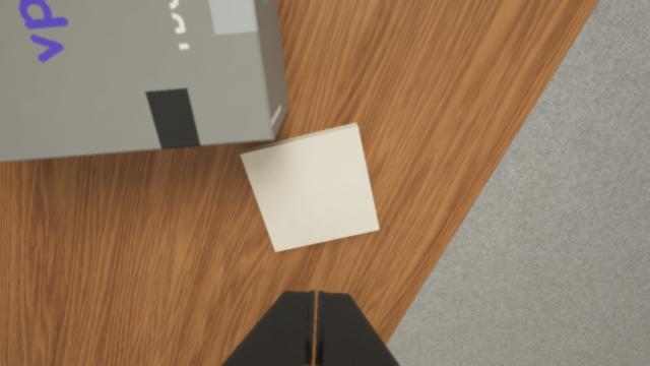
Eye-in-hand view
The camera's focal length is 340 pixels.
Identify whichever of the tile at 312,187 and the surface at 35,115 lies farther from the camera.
The tile at 312,187.
